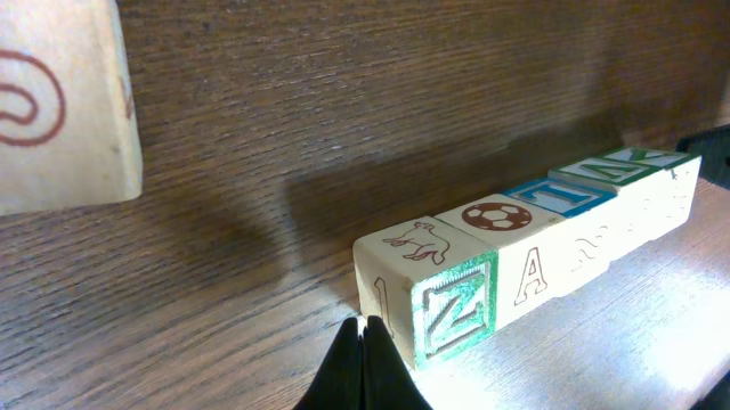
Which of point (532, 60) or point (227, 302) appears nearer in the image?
point (227, 302)

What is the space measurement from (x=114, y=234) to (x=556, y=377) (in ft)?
0.74

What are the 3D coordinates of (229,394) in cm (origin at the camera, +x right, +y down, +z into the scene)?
(-3.9, 5.5, 10.7)

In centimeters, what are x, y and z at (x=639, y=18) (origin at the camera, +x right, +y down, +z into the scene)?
(11.7, -8.0, 15.6)

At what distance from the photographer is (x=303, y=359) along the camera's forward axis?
0.12m

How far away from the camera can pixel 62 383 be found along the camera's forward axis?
84mm

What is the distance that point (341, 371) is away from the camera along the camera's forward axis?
66 millimetres

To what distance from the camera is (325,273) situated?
11.2cm

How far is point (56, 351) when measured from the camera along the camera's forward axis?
0.08 metres

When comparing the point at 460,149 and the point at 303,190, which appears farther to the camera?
the point at 460,149

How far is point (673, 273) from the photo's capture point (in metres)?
0.26

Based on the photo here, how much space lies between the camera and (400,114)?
0.11 meters

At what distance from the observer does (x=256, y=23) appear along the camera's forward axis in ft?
0.28

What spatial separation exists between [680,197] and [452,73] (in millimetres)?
117

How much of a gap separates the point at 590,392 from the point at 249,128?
0.27 m

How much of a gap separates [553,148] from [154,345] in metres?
0.15

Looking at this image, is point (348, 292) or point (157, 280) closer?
point (157, 280)
